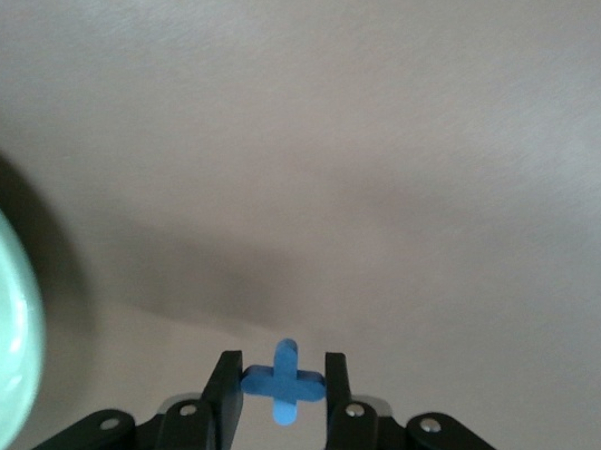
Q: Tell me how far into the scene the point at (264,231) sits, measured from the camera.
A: 195 mm or so.
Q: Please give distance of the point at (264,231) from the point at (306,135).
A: About 46 mm apart.
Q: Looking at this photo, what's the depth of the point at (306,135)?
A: It's about 182 mm away.
